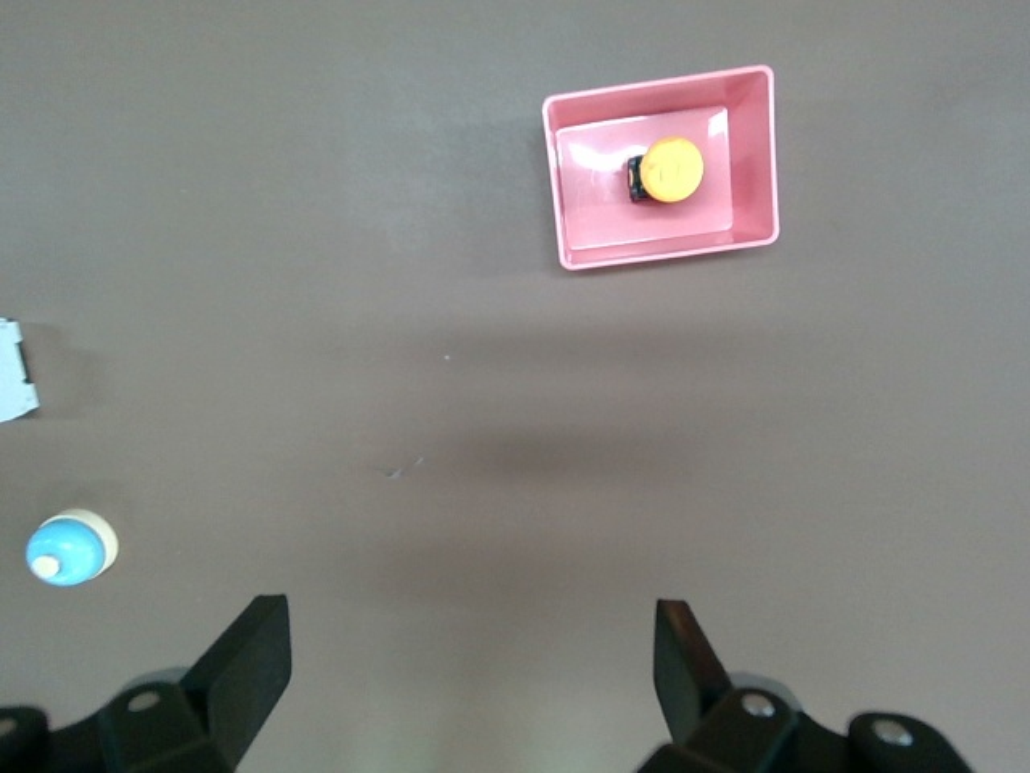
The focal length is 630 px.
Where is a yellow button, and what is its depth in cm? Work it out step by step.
Pixel: (673, 165)
Edge pixels: (671, 137), (671, 202)
Size in the image = 202 - 137 = 65 px
Physical size ~ 3.9 cm
Depth = focal length * physical size / size in the image = 630 * 3.9 / 65 = 37.8 cm
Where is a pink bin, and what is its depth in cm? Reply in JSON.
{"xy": [599, 128], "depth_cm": 45.5}
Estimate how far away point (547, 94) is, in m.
0.454
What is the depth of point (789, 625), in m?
0.552
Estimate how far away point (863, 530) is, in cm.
52.9
